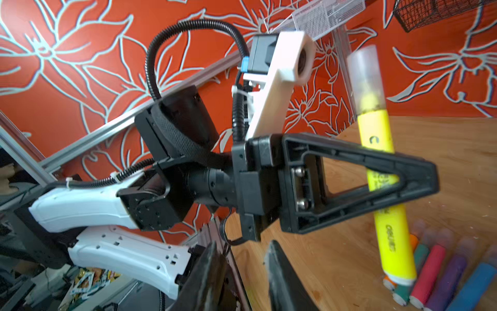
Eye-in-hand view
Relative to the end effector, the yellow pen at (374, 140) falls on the right.
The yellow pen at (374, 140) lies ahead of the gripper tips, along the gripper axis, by 0.03 metres.
